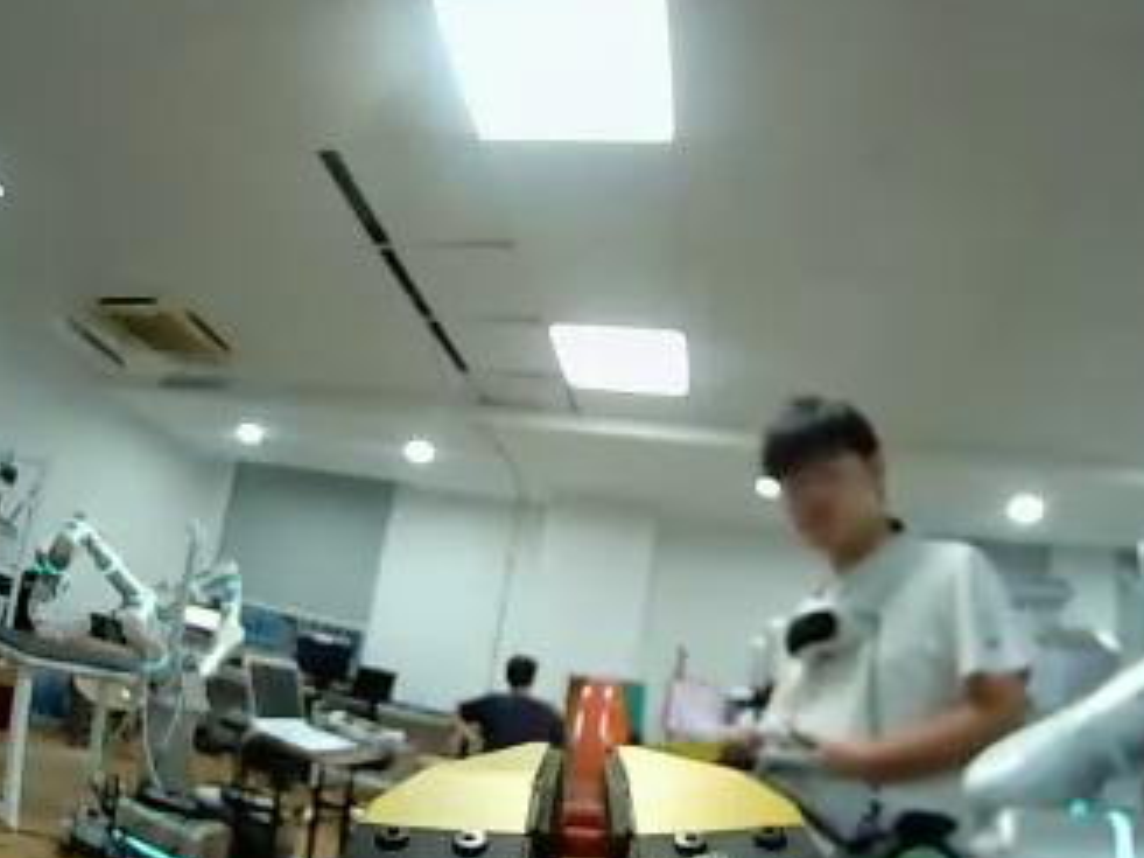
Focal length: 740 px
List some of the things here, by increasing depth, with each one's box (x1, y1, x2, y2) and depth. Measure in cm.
- black monitor: [248, 658, 304, 718]; 242.3 cm
- black monitor: [294, 634, 353, 683]; 494.4 cm

